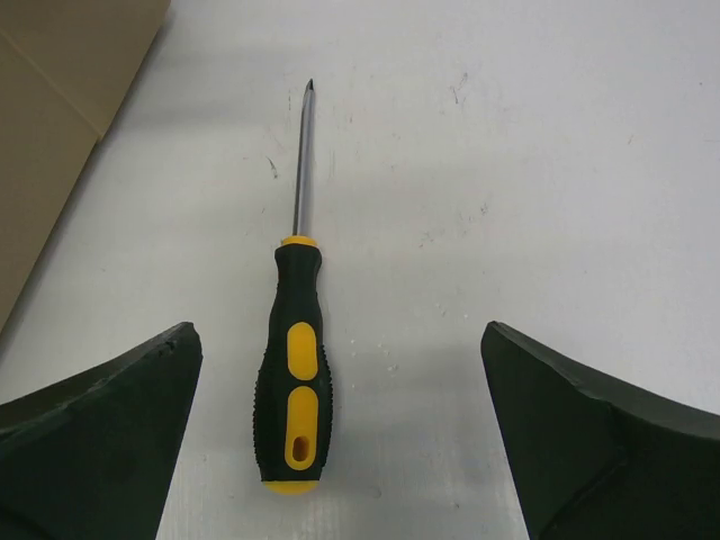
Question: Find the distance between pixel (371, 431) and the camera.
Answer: I'd estimate 7.8 inches.

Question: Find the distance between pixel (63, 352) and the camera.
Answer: I'd estimate 8.7 inches.

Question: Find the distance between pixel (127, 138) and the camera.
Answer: I'd estimate 10.4 inches.

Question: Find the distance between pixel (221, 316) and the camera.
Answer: I'd estimate 8.7 inches.

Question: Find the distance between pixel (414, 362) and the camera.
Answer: I'd estimate 8.1 inches.

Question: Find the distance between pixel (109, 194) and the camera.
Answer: I'd estimate 9.9 inches.

